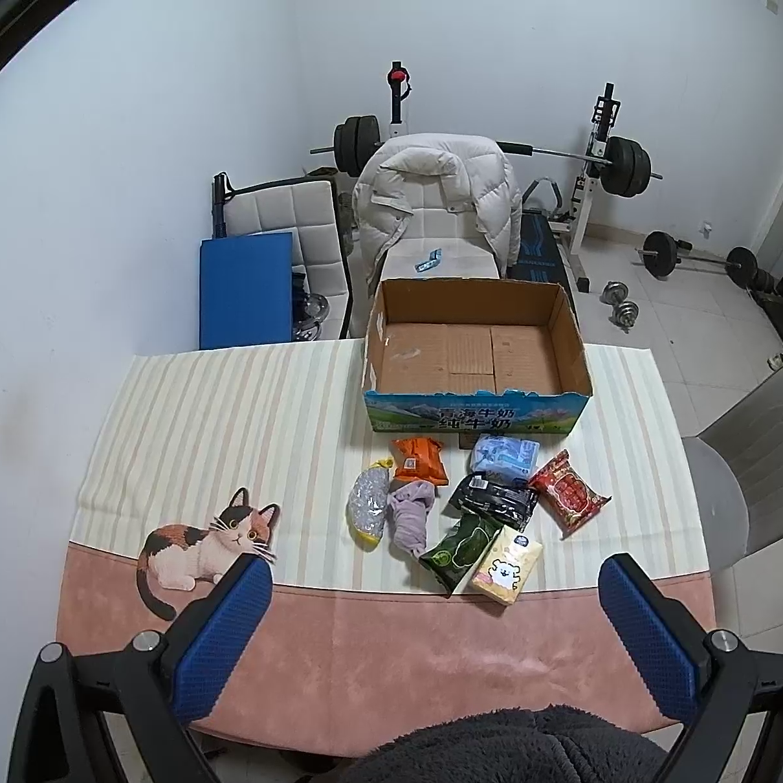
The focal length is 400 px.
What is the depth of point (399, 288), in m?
0.662
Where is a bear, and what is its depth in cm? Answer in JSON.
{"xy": [507, 565], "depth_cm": 48.8}
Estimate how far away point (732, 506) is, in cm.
84.8
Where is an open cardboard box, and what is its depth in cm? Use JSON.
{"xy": [474, 353], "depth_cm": 70.8}
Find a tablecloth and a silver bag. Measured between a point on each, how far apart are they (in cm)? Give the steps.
Tablecloth: at (225, 421), depth ≈ 64.6 cm
Silver bag: at (367, 505), depth ≈ 54.2 cm
Offset in the image plane ≈ 30.9 cm
Depth offset = 64.6 - 54.2 = 10.4 cm
Distance = √(offset in the image plane² + depth offset²) = √(30.9² + 10.4²) = 32.6 cm
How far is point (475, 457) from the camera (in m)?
0.583
